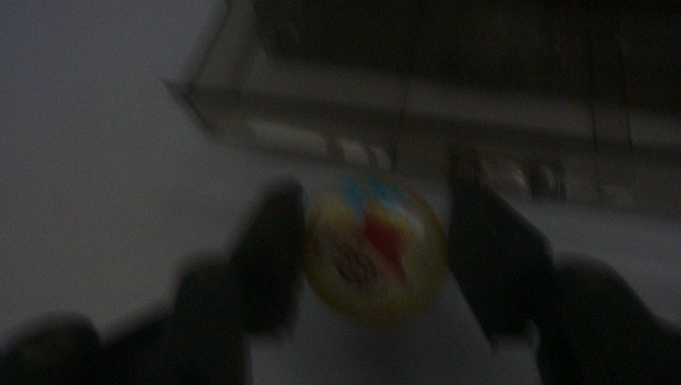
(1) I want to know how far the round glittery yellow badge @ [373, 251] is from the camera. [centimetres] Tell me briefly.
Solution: The depth is 8.5 centimeters.
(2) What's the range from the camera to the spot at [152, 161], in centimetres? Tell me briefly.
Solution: Maybe 17.7 centimeters.
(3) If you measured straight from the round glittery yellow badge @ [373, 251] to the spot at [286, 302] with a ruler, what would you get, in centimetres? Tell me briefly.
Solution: 2.4 centimeters
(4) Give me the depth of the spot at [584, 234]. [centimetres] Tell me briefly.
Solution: 14.5 centimeters from the camera.
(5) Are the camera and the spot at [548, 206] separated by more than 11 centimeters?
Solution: yes
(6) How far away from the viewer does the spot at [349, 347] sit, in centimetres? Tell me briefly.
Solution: Maybe 13.1 centimeters.
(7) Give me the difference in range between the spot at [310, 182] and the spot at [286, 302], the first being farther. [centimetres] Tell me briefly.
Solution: The gap is 8.7 centimeters.
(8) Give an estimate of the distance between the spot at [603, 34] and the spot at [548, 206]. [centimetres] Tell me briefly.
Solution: roughly 7.2 centimeters
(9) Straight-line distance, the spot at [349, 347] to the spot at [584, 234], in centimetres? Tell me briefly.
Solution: Around 10.8 centimeters.
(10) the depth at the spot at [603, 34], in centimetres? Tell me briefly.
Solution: Around 13.9 centimeters.
